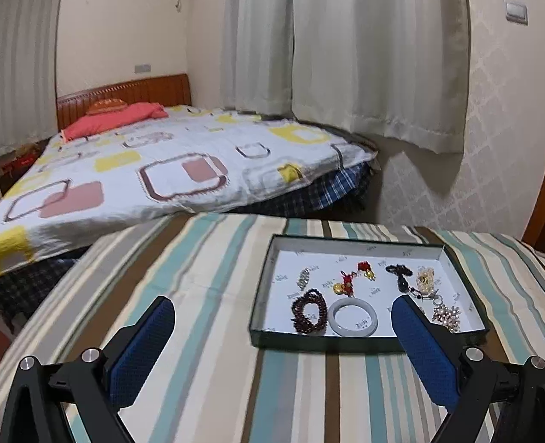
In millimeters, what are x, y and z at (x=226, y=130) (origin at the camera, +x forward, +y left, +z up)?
(1173, 215, 422)

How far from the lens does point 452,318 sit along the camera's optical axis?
0.300 m

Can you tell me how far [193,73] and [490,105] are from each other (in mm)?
2555

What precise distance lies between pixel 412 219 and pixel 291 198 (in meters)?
0.556

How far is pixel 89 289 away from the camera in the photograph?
36.8cm

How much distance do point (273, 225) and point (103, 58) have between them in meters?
2.549

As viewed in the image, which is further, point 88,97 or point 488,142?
point 88,97

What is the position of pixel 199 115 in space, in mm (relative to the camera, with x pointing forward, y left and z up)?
(1781, 537, 776)

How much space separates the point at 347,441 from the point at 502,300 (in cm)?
37.1

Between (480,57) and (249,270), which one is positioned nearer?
(249,270)

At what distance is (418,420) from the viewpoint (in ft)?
0.634

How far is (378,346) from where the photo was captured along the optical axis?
27.3cm

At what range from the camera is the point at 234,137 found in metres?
1.038

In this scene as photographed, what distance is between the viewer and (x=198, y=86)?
231.6 centimetres

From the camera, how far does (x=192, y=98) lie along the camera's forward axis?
246.3 cm

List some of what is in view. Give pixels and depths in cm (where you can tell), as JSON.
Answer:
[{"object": "black cord pendant", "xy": [402, 279]}, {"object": "patterned quilt", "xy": [164, 172], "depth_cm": 73.9}, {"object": "red knot", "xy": [346, 285], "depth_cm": 38.5}, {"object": "white bangle", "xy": [354, 319]}, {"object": "striped cloth", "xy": [207, 291], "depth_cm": 38.2}, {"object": "dark red bead bracelet", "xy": [309, 317]}]

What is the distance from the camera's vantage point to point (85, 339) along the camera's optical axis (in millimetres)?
280

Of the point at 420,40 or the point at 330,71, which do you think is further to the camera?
the point at 330,71
